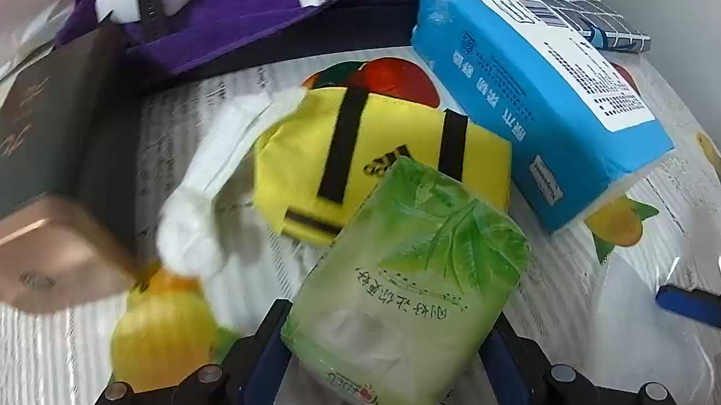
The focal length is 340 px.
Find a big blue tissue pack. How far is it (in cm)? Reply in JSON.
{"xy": [536, 94], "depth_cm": 13.2}
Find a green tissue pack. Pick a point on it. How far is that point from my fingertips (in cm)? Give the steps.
Where the fingertips would meet: pixel (384, 308), depth: about 13.1 cm
Green tissue pack: pixel (408, 294), depth: about 9.7 cm
Ahead = object depth - fingertip depth = 9.7 - 13.1 = -3.4 cm
Right of the fingertips: about 0.7 cm
Down from the fingertips: about -1.3 cm
Total distance = sqrt(ahead^2 + right^2 + down^2) = sqrt((-3.4)^2 + 0.7^2 + (-1.3)^2) = 3.7 cm
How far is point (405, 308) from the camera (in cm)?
9.5
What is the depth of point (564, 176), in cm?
13.5
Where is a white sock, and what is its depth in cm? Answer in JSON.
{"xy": [207, 194], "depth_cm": 12.3}
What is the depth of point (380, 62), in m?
0.203
